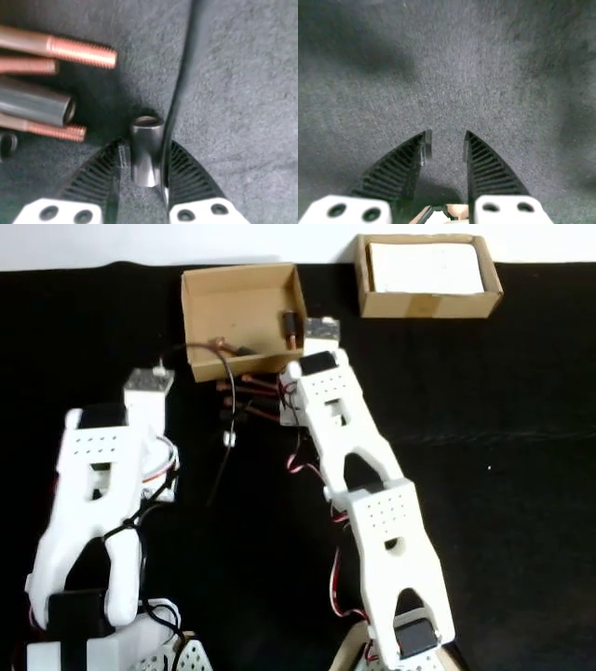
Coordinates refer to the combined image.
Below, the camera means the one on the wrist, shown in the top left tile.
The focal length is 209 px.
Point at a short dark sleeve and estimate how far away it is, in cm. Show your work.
Position in the image: (146, 154)
Edges: (142, 186), (147, 115)
Size in the image = √((147 − 142)² + (186 − 115)²) = 71 px
True size ≈ 3.8 cm
Distance from the camera = focal length × true size ÷ size in the image = 209 × 3.8 ÷ 71 = 11.2 cm
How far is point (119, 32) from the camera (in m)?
0.098
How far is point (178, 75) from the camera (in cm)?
10.5
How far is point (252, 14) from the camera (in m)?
0.093
